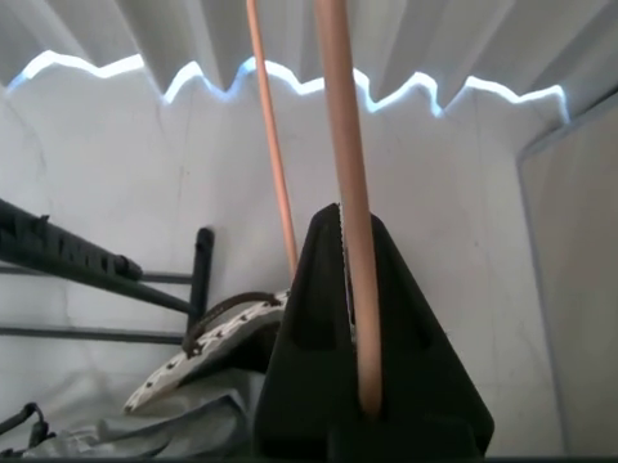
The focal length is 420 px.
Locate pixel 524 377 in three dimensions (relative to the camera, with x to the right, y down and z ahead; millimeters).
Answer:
(531, 361, 1022)

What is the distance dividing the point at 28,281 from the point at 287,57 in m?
0.858

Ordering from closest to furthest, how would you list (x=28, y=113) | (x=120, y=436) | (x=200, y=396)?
(x=120, y=436) < (x=200, y=396) < (x=28, y=113)

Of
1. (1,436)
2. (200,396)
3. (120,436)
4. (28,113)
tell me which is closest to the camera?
(120,436)

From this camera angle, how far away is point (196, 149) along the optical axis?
1.124m

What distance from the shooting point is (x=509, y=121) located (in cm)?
120.0

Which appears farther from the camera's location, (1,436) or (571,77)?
(571,77)

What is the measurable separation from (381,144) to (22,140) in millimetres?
968

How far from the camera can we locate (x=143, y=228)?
106.6 cm

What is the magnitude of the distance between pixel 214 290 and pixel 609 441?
3.051ft

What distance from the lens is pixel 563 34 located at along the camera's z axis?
3.178ft

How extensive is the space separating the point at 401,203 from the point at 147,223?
664 mm

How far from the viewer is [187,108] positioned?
115.0 cm

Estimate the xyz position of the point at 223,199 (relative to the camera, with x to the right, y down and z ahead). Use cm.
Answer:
(-22.5, -8.3, 109.6)

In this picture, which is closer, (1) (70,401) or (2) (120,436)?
(2) (120,436)

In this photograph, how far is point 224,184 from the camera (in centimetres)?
110.6

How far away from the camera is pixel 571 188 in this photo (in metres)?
0.997

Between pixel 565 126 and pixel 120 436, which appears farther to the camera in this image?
pixel 565 126

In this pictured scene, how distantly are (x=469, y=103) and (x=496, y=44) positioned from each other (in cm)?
22.0

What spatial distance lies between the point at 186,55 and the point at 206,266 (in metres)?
0.550

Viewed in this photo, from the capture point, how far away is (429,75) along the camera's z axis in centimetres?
114.0

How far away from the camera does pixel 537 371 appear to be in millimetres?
1027

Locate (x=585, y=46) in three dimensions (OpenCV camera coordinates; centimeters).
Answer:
(68.2, -45.7, 102.1)
